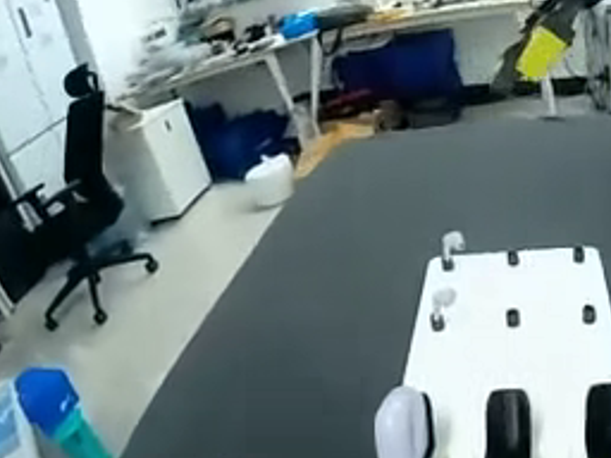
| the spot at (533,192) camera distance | 20.9 in |
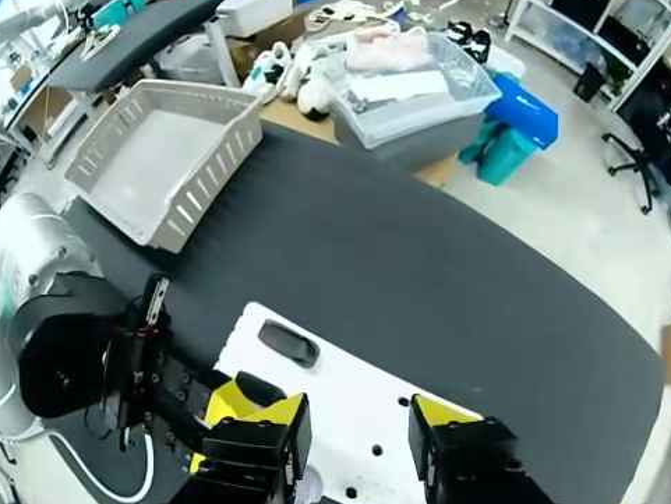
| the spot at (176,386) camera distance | 5.2 in |
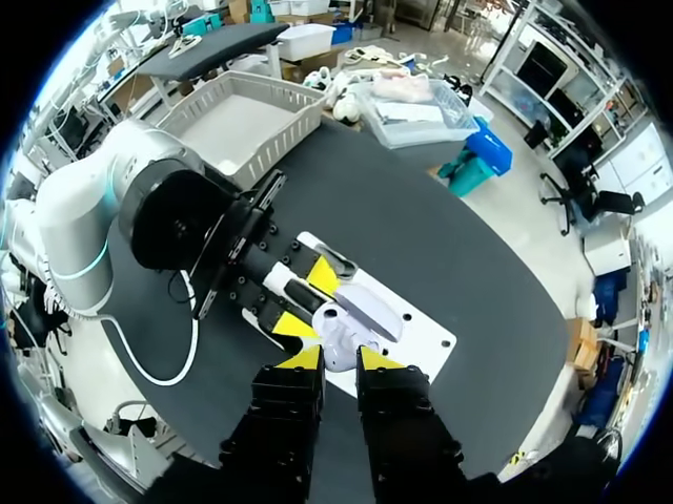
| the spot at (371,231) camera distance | 13.7 in |
